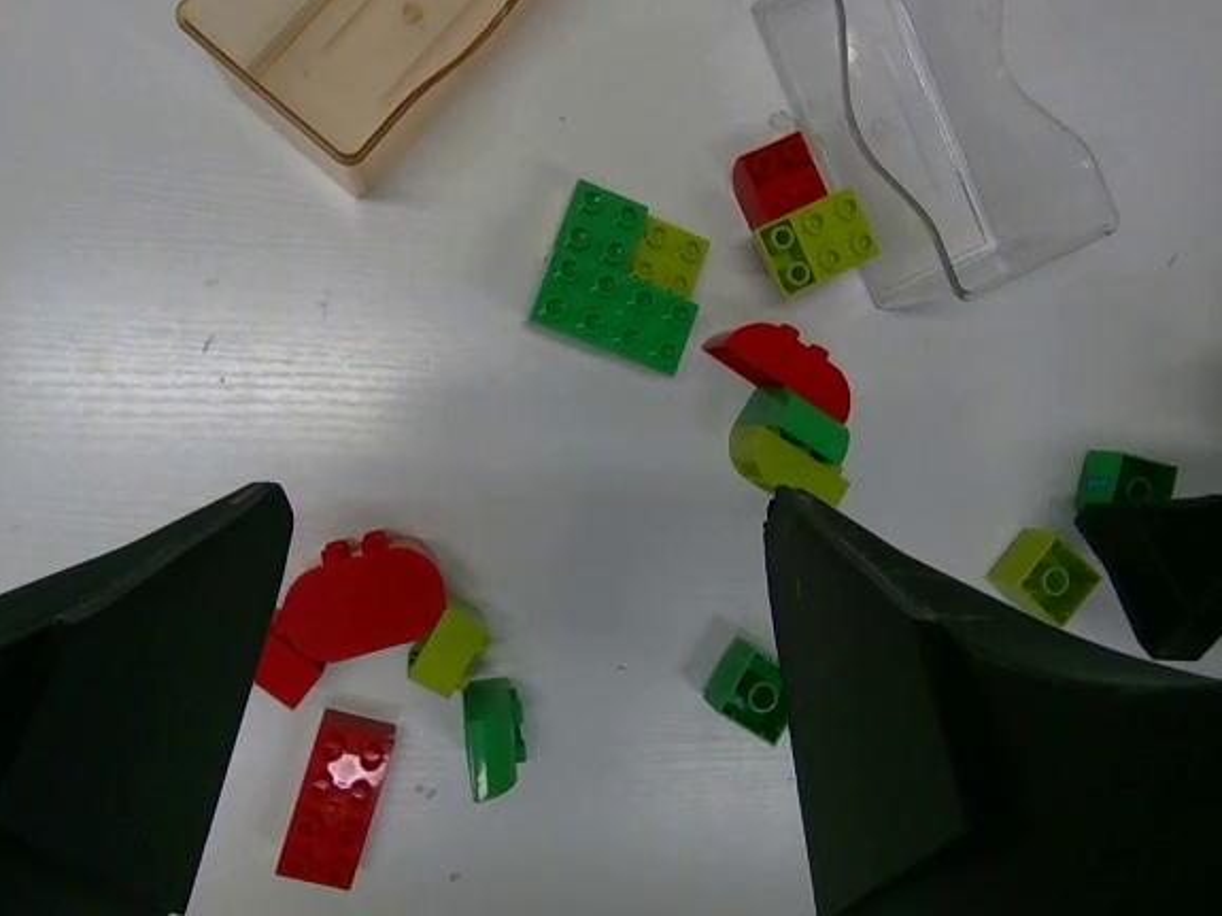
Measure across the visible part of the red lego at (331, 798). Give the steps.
Actual size: about 3.0 cm
Endpoints: (302, 790), (373, 811)
Size in the image = sqrt((373 - 302)^2 + (811 - 790)^2) = 74 px
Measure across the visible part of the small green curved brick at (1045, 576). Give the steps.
Actual size: about 4.0 cm
Endpoints: (1010, 548), (1081, 606)
Size in the image = sqrt((1081 - 1010)^2 + (606 - 548)^2) = 92 px
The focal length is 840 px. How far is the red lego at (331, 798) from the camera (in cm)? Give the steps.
Depth = focal length * actual size / size in the image = 840 * 3.0 / 74 = 34.1 cm
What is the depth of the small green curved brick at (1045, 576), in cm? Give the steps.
Depth = focal length * actual size / size in the image = 840 * 4.0 / 92 = 36.5 cm
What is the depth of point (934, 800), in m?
0.078
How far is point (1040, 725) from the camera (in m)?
0.060
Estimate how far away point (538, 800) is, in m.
0.366
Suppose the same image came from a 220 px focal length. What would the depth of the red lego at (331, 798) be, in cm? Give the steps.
Depth = focal length * actual size / size in the image = 220 * 3.0 / 74 = 8.9 cm
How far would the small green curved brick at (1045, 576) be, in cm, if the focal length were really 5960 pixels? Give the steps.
Depth = focal length * actual size / size in the image = 5960 * 4.0 / 92 = 259.1 cm
